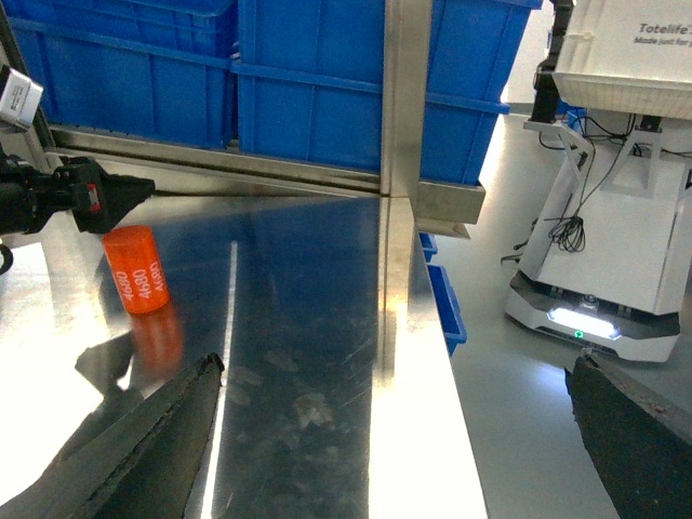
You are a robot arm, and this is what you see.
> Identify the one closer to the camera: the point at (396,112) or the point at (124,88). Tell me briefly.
Going with the point at (396,112).
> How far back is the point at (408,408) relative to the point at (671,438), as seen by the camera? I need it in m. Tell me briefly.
Something like 0.281 metres.
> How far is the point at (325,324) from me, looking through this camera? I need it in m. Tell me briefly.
0.448 metres from the camera.
